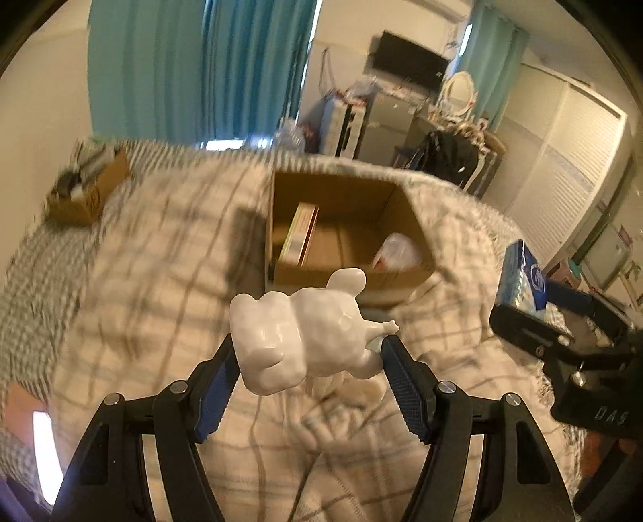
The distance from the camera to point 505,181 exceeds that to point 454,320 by 47 in.
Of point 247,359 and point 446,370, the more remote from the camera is point 446,370.
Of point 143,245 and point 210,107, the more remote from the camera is point 210,107.
